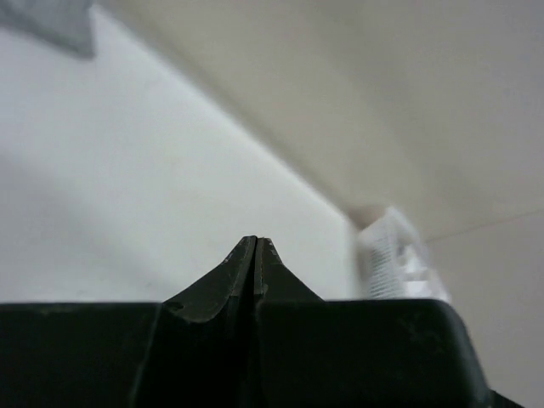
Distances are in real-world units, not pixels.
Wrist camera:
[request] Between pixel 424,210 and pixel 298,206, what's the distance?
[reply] 14.8 inches
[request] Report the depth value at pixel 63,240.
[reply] 13.6 inches
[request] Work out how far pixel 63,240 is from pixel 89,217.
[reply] 1.6 inches
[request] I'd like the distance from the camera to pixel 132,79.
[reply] 19.4 inches
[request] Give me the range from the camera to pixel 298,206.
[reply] 28.4 inches
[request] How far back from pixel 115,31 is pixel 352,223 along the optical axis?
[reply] 15.8 inches
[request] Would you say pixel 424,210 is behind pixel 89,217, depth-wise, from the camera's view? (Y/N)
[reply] Y
